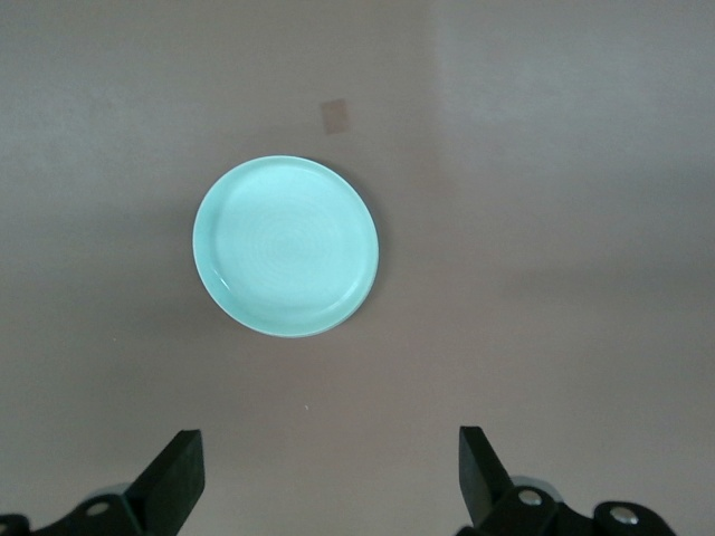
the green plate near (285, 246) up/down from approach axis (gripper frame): 0.065 m up
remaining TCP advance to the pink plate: not in the image
